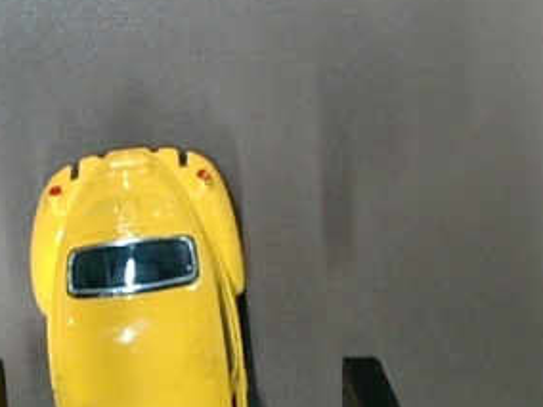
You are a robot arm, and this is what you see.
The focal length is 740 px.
What's the z-distance of the yellow beetle car at (153, 377) from the camera?
Its depth is about 0.16 m.
From this vantage point, how far off is the point at (104, 41)?
Approximately 0.17 m.
Give an estimate of the distance between the yellow beetle car at (153, 377) and the point at (490, 146).
Approximately 0.10 m.
distance camera the point at (73, 92)
Close to 0.18 m.
Guess how far the point at (415, 297) is from the lens.
Roughly 0.20 m from the viewpoint.
